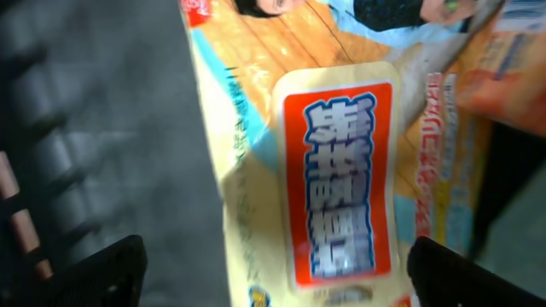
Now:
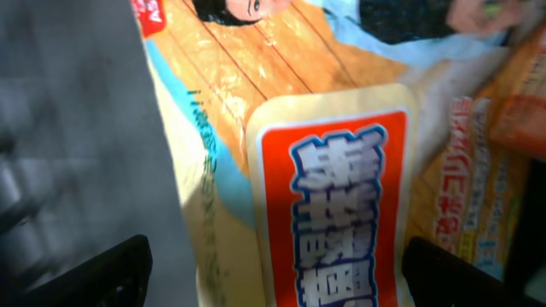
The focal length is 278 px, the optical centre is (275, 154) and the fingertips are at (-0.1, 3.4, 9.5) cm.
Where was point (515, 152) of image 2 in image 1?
[478, 116]
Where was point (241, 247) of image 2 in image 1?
[266, 189]
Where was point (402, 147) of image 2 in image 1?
[389, 111]
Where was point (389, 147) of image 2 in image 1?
[378, 111]
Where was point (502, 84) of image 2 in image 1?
[465, 62]
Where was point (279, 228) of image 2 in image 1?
[294, 175]
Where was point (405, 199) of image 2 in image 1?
[392, 154]
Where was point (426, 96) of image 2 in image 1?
[406, 71]
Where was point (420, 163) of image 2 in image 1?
[403, 124]
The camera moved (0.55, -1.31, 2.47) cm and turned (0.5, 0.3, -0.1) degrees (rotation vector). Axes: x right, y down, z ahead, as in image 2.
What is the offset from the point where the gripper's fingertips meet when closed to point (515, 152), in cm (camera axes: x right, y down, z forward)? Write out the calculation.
Match in image 1: (478, 116)
Lens distortion: small
With the camera's turn undone = (478, 116) rotated by (-0.5, -0.3, 0.1) degrees = (476, 119)
Disparity in x = 476 − 515 = -39 px
Pixels from centre = 476 − 275 = 201 px
Depth = (focal length × move right − pixels from centre × move ahead) / disparity = (278 × 0.55 − 201 × 2.47) / (-39) = (152.9 − 496.47) / (-39) = -343.57 / (-39) = 8.8 cm
Right of the camera = (x − centre x) × depth / focal length = (515 − 275) × 8.8 / 278 = 7.6 cm
Down from the camera = (y − centre y) × depth / focal length = (152 − 154) × 8.8 / 278 = -0.1 cm
From the fingertips = (right, down, depth) − fingertips = (7.6, -0.1, 8.8) − (-0.1, 3.4, 9.5) = (7.7, -3.5, -0.7) cm
Between the fingers? no
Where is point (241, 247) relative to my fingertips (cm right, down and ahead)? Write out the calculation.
Match in image 1: (266, 189)
Lens distortion: small
With the camera's turn undone = (266, 189) rotated by (-0.5, -0.3, 0.1) degrees = (264, 191)
Disparity in y = 191 − 247 = -56 px
Pixels from centre = 191 − 154 = 37 px
Depth = (focal length × move down − pixels from centre × move ahead) / disparity = (278 × (-1.31) − 37 × 2.47) / (-56) = (-364.18 − 91.39) / (-56) = -455.57 / (-56) = 8.1 cm
Right of the camera = (x − centre x) × depth / focal length = (241 − 275) × 8.1 / 278 = -1.0 cm
Down from the camera = (y − centre y) × depth / focal length = (247 − 154) × 8.1 / 278 = 2.7 cm
From the fingertips = (right, down, depth) − fingertips = (-1.0, 2.7, 8.1) − (-0.1, 3.4, 9.5) = (-0.9, -0.7, -1.4) cm
Between the fingers? maybe
